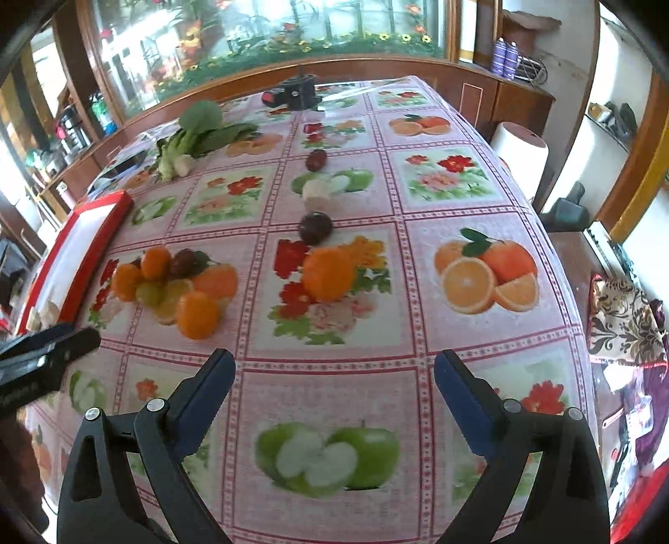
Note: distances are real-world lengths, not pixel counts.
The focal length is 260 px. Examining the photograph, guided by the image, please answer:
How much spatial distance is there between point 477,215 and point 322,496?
0.244m

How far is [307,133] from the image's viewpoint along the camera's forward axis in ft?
1.080

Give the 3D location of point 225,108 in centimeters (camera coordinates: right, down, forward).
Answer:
(-24.5, -39.0, 45.7)

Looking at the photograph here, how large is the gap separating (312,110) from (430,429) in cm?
47.1

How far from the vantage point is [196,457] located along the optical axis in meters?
0.125

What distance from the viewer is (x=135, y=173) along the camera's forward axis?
36.8 cm

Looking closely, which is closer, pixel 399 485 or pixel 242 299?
pixel 399 485

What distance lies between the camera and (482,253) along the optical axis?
0.178 meters

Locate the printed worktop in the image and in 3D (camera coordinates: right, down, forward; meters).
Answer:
[443,310], at (0.076, 0.021, 0.163)

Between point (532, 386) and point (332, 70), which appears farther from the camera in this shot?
point (332, 70)

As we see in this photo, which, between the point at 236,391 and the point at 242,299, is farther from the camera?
the point at 242,299

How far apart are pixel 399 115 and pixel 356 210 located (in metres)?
0.226

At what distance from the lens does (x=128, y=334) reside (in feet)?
0.593

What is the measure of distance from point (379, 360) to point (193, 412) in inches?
4.56

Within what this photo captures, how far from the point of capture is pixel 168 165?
0.287 meters

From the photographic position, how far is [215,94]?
90.6cm

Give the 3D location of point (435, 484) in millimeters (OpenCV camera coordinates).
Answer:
(60, 120, 105)

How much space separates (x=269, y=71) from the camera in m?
0.855
